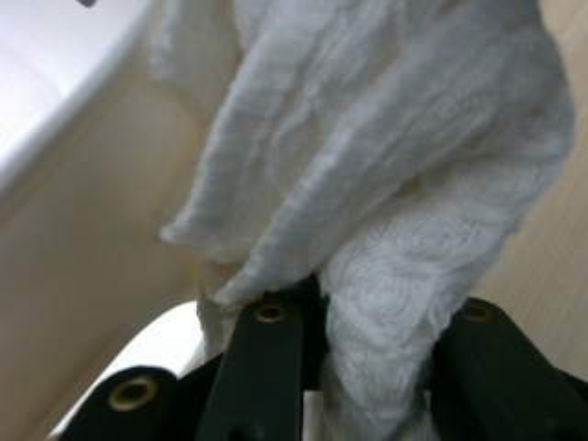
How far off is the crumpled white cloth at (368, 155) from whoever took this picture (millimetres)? 61
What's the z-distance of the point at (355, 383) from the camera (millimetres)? 69
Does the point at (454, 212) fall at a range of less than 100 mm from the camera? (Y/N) Y.
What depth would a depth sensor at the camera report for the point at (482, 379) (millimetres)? 56
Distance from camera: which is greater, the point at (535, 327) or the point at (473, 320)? point at (535, 327)
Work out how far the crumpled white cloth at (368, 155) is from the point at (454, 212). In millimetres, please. 18
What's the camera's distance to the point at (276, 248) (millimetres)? 73
